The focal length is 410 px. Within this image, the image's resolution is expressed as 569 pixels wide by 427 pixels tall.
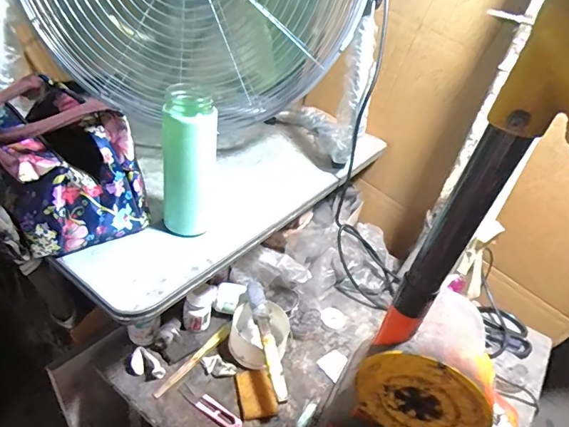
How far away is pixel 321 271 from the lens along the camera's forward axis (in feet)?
2.374

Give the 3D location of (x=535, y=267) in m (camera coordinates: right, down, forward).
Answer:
(0.517, 0.115, 0.882)

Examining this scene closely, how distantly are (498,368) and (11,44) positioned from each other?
0.889 meters

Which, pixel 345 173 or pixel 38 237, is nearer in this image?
pixel 38 237

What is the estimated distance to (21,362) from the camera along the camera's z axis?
746 mm

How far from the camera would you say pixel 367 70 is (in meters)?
0.653

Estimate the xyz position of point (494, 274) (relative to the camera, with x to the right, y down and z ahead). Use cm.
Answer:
(42.5, 12.6, 86.1)

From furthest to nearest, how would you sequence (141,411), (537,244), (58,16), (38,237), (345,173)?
1. (537,244)
2. (345,173)
3. (58,16)
4. (141,411)
5. (38,237)

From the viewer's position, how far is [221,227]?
549 millimetres

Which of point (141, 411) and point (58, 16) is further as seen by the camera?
point (58, 16)

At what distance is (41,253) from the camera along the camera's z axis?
45.3 cm

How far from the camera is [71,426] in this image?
599 millimetres

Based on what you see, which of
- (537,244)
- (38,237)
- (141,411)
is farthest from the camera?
(537,244)

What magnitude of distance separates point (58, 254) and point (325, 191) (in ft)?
1.364

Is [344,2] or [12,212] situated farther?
[344,2]

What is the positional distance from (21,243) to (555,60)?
0.514 m

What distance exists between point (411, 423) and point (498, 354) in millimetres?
324

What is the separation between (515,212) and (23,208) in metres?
0.838

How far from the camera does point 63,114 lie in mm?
409

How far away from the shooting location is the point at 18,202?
17.79 inches

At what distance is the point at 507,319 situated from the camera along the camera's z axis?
0.759 meters

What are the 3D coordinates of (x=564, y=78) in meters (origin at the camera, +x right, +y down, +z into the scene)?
(0.167, -0.080, 0.267)

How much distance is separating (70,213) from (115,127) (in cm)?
11.1
